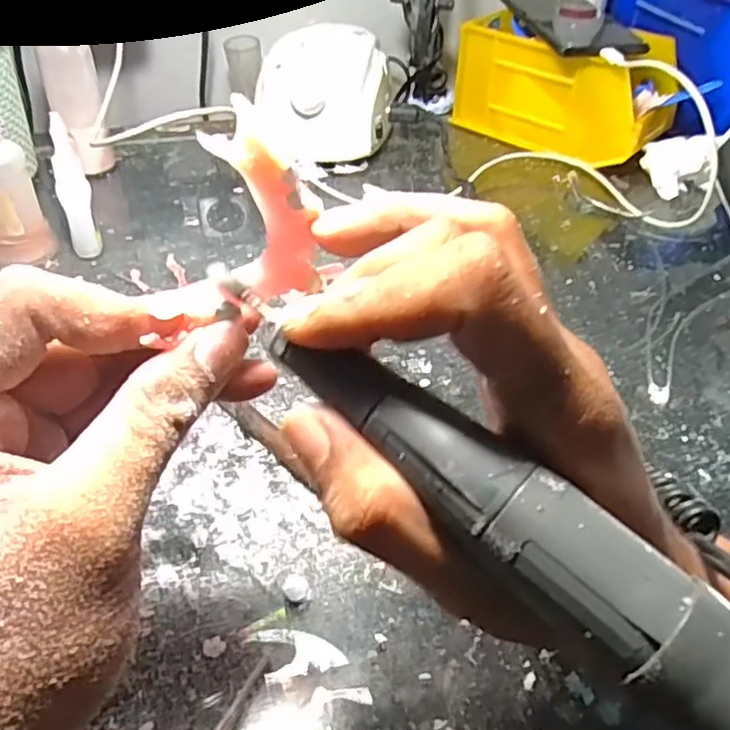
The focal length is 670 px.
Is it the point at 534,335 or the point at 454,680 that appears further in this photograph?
the point at 454,680

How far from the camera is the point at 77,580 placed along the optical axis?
149 millimetres

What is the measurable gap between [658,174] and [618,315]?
190 millimetres

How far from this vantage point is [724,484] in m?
0.32

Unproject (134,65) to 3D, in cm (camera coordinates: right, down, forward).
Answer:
(-21.2, -27.5, 61.2)

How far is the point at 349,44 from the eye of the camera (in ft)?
1.80

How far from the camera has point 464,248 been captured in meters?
0.14

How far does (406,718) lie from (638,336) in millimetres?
262

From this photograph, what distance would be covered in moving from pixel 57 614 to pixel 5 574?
0.01 m

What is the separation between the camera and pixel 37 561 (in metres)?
0.15

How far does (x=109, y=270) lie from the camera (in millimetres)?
429

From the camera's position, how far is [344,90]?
20.92 inches

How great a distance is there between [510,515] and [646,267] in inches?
14.50

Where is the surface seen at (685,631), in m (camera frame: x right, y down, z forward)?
(0.062, 0.052, 0.130)

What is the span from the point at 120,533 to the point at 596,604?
10.6 centimetres

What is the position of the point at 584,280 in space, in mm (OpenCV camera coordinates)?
(145, -56, 440)

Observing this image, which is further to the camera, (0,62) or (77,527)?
(0,62)

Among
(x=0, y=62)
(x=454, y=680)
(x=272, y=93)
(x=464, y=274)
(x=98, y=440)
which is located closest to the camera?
(x=464, y=274)

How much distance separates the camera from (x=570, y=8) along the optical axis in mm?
651

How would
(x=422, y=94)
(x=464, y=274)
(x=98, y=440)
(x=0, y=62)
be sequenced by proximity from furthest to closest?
(x=422, y=94) → (x=0, y=62) → (x=98, y=440) → (x=464, y=274)

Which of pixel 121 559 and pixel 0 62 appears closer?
pixel 121 559

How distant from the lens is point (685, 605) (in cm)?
13.2

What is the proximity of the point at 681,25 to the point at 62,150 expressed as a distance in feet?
1.74
